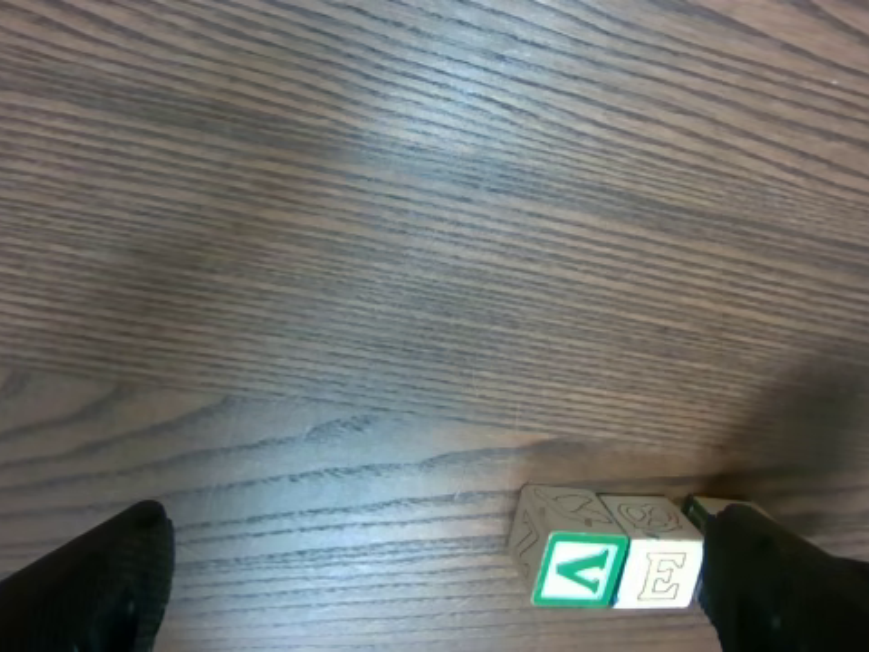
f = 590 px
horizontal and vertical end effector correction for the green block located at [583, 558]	Right 5.1 cm, down 8.8 cm.
